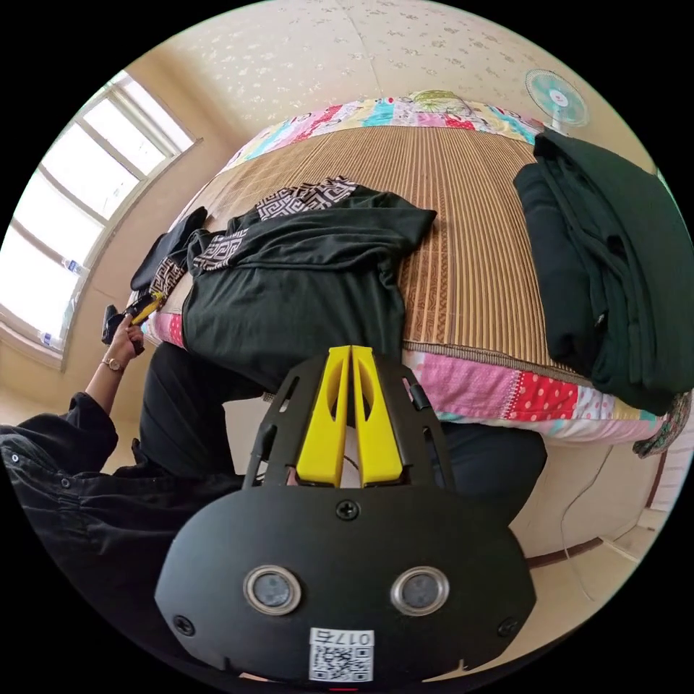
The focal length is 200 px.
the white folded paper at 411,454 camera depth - not visible
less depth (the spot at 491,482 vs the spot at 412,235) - the spot at 491,482
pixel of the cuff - 170,274
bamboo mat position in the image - 470,217
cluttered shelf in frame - 0
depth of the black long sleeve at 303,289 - 26 cm
